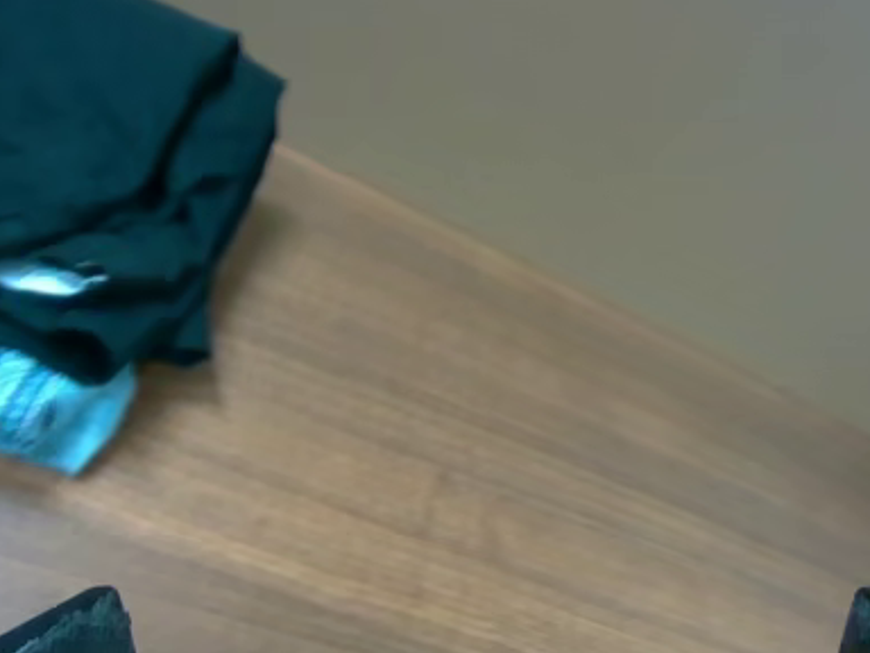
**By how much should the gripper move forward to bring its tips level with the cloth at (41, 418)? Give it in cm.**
15.9 cm or so.

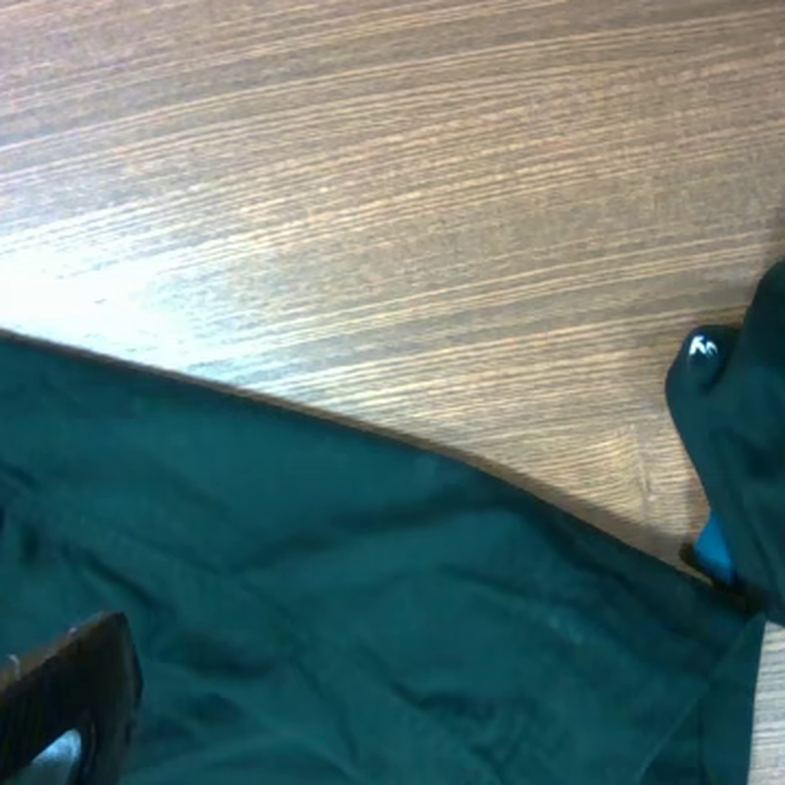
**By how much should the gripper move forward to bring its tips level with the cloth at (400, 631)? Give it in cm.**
15.8 cm or so.

